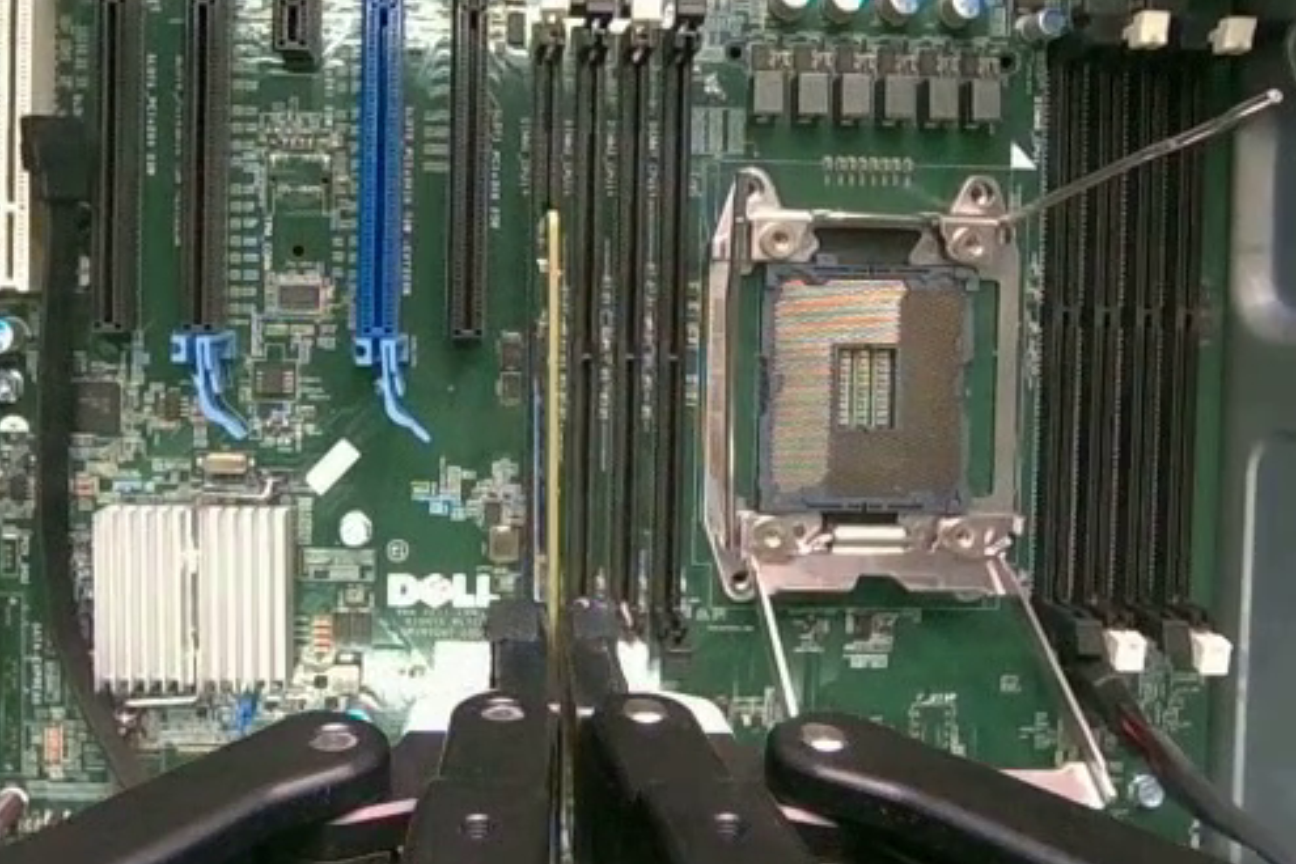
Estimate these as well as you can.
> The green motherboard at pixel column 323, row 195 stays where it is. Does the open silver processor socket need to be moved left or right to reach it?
Left
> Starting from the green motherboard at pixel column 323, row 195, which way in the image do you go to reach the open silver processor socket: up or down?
Down
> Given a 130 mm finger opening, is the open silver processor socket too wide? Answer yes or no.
No
